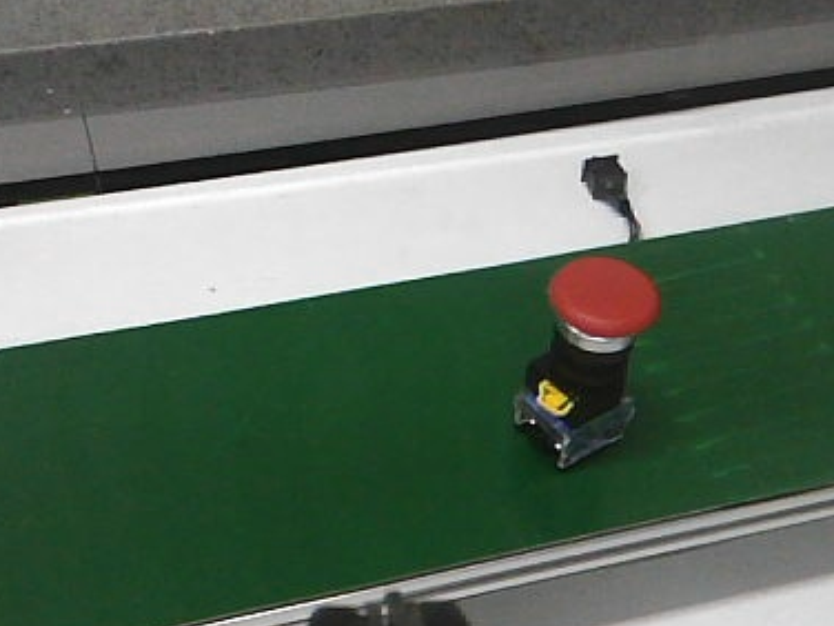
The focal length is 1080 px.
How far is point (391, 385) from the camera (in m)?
0.442
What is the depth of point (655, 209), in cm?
62.2
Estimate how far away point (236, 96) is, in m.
0.597
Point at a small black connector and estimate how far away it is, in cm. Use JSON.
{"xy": [606, 176], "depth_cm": 62.4}
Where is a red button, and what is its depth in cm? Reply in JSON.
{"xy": [602, 296], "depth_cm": 36.9}
